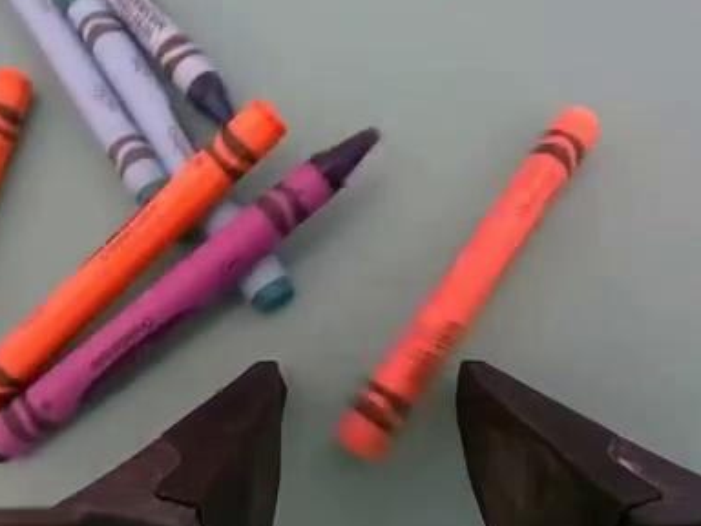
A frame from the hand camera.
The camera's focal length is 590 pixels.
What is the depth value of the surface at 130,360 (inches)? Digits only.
4.2

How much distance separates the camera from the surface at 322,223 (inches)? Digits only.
4.8

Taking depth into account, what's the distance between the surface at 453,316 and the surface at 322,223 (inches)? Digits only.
1.3

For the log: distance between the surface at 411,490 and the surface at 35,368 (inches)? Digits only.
2.9

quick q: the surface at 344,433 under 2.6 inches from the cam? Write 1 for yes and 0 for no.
0

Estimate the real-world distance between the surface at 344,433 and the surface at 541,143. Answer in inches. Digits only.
2.8

